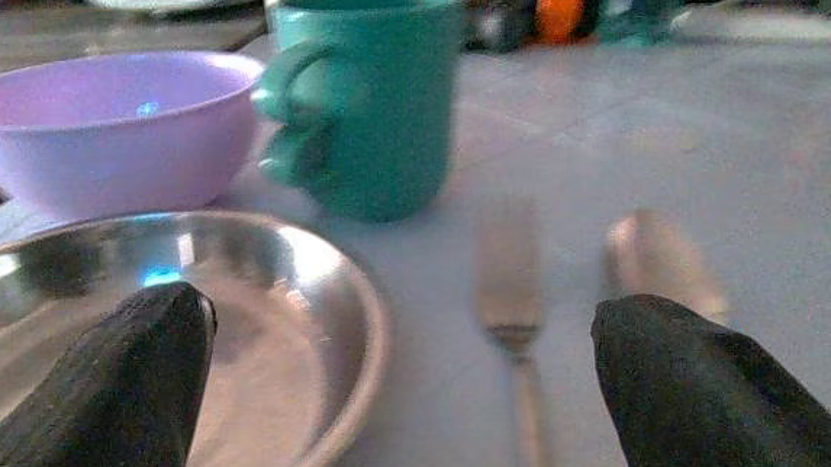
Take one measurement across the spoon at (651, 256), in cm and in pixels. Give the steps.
Actual span ≈ 4.0 cm
Edge pixels: (606, 242), (714, 275)
Span in the image = √((714 - 606)² + (275 - 242)²) = 113 px
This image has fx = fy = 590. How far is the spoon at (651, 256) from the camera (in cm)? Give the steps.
Depth = focal length × actual span / span in the image = 590 × 4.0 / 113 = 20.9 cm
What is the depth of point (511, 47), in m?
0.540
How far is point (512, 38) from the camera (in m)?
0.536
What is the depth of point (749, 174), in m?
0.306
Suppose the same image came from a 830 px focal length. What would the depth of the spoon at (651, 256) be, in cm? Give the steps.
Depth = focal length × actual span / span in the image = 830 × 4.0 / 113 = 29.4 cm
